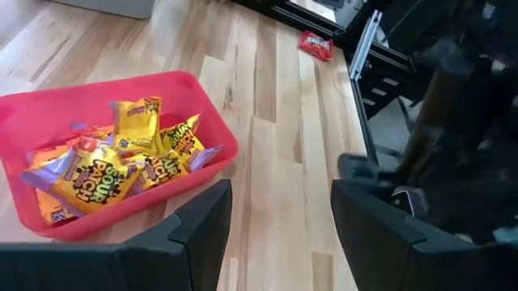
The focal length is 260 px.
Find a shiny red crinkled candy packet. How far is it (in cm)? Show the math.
Position in the image: (313, 44)
Edges: (300, 39), (332, 51)
Size in the image = sqrt((332 - 300)^2 + (51 - 39)^2) = 34 px
Actual size ≈ 7.8 cm
Depth = focal length * actual size / size in the image = 260 * 7.8 / 34 = 59.6 cm
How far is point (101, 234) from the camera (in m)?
0.248
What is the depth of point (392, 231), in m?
0.066
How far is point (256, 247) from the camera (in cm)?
30.4
